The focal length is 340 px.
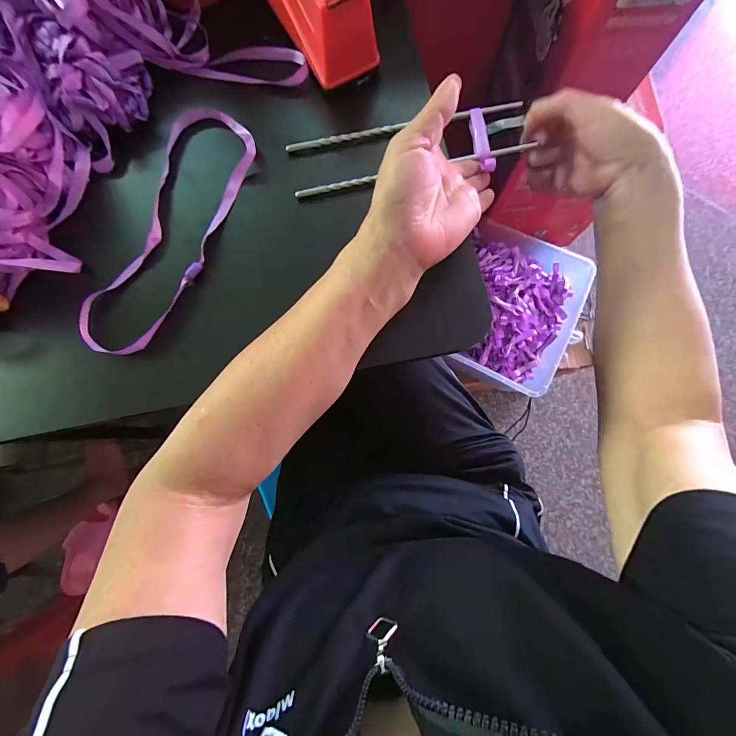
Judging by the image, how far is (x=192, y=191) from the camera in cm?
32.8

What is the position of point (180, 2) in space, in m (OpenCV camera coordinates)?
(-0.193, -0.376, 0.352)

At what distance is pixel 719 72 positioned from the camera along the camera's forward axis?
1.309 m

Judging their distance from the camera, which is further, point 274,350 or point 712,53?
point 712,53

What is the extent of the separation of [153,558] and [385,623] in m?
0.152

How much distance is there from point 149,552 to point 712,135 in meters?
1.990

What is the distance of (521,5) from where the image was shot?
0.491m

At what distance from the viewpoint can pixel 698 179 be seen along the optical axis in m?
1.222

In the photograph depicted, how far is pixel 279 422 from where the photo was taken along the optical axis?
9.22 inches

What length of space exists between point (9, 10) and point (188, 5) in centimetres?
15.5

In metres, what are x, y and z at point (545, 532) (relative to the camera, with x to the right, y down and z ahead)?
(0.500, 0.462, 0.962)

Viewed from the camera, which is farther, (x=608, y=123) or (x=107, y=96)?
(x=107, y=96)

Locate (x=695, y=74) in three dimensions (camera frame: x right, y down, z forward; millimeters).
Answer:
(1277, -1145, 1334)

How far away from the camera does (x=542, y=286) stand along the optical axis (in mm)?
684

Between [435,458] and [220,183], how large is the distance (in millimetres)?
401

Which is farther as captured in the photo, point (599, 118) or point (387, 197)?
point (599, 118)

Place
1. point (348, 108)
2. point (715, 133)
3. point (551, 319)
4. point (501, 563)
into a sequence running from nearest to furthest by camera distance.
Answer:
1. point (501, 563)
2. point (348, 108)
3. point (551, 319)
4. point (715, 133)

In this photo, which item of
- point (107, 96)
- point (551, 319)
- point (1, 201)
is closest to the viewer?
point (1, 201)

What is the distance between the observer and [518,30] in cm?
50.6

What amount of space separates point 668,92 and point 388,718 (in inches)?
82.02

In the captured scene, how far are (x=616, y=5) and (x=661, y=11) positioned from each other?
0.051 metres

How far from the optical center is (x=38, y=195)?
0.309m

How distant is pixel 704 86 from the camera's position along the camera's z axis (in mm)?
1318
